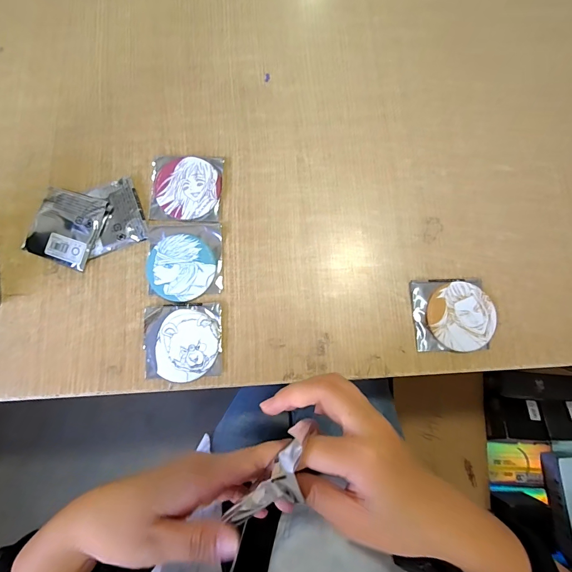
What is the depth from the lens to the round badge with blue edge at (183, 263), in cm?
31.9
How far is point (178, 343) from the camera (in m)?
0.300
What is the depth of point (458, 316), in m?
0.309
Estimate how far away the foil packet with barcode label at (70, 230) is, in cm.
32.1
